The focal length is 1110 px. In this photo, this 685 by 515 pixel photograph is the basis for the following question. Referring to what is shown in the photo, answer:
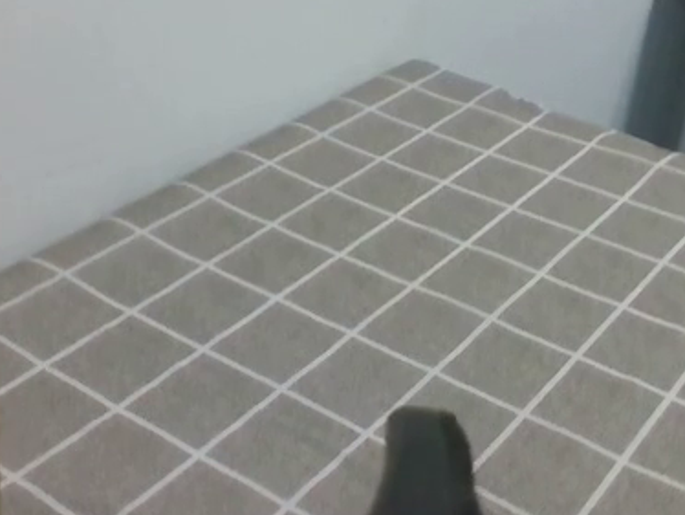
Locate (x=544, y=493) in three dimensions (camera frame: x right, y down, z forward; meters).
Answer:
(0.068, 0.080, 0.379)

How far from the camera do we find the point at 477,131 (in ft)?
2.05

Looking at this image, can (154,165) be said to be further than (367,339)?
Yes

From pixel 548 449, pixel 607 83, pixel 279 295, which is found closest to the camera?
pixel 548 449

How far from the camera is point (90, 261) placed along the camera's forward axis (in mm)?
479

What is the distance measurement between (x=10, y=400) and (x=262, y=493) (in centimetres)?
10.2

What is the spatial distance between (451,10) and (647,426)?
15.24 inches

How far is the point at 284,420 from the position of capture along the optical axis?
1.311 feet

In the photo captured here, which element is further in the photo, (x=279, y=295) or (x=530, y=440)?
(x=279, y=295)

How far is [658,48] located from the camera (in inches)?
43.39

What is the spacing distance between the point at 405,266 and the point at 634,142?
7.78 inches

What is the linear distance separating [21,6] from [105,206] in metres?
0.11

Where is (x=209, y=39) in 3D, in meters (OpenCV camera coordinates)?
(-0.065, -0.106, 0.538)

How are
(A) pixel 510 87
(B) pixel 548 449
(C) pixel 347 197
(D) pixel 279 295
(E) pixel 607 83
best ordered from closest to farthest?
(B) pixel 548 449, (D) pixel 279 295, (C) pixel 347 197, (A) pixel 510 87, (E) pixel 607 83

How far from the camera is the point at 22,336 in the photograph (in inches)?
16.96

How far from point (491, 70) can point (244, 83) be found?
0.954ft

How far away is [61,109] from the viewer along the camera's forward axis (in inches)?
18.58

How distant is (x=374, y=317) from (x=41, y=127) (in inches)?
6.39

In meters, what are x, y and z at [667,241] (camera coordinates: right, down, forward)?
(0.154, -0.008, 0.536)

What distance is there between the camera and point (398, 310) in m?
0.47

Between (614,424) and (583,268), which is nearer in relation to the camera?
(614,424)

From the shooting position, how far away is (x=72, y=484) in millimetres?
364

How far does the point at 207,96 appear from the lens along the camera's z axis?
55.2 cm
